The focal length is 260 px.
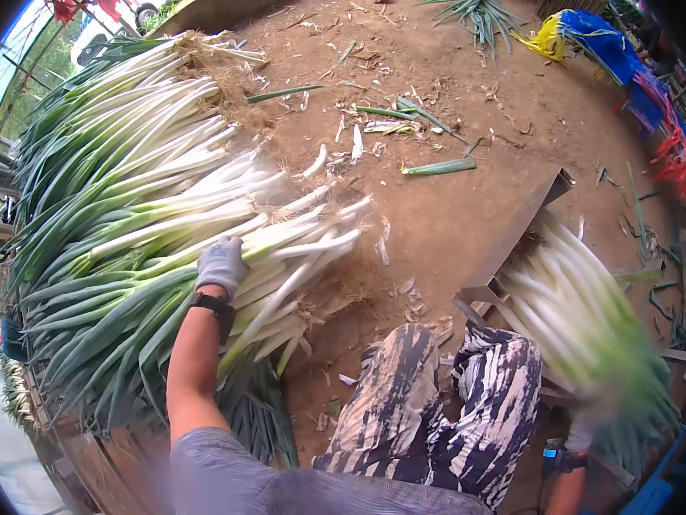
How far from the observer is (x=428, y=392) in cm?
35.3

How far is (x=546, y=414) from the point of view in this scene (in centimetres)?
53.0

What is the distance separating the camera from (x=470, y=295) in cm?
47.6

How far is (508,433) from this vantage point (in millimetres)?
252

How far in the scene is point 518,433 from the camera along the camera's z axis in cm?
25.0

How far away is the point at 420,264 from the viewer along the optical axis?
710mm

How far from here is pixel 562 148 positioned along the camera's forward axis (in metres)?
0.66

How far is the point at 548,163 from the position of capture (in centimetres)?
65.3

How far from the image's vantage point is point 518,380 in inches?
10.51
